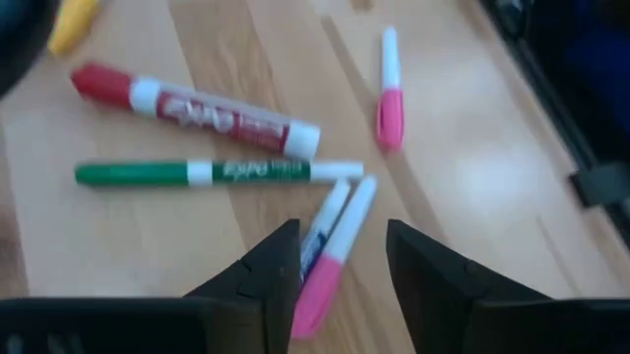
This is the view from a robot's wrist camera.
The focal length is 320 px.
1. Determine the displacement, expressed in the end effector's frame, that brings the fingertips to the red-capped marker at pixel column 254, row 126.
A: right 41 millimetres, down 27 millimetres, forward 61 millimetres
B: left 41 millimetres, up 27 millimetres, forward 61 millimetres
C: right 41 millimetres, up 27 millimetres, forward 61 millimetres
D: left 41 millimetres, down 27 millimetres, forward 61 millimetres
B
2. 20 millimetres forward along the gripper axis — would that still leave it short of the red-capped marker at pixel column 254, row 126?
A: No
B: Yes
B
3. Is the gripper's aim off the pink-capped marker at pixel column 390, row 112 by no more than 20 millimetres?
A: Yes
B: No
B
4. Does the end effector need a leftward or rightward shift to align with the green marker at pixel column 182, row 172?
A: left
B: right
A
